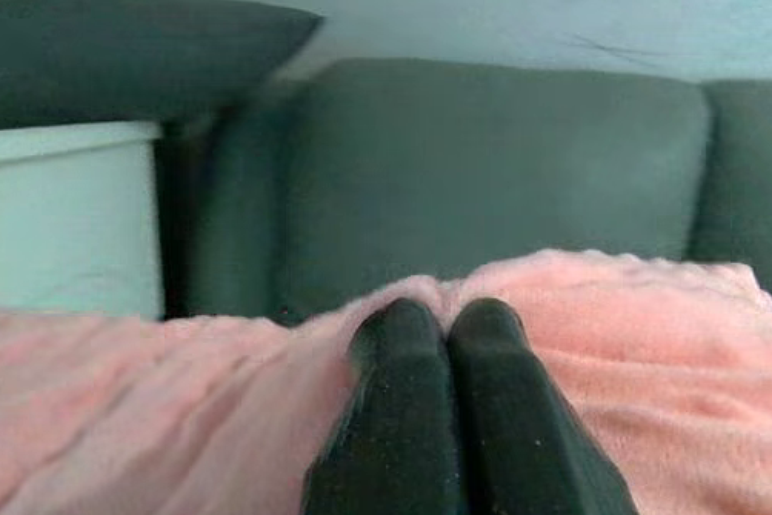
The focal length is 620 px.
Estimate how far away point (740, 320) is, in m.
0.129
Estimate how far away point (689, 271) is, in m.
0.151
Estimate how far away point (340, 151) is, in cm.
83.1
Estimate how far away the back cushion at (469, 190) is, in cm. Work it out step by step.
Physical size ≈ 54.4 cm
Endpoints: (288, 190), (697, 190)
Apparent size = 697 - 288 = 409 px
Depth = focal length · physical size / apparent size = 620 · 54.4 / 409 = 82.5 cm
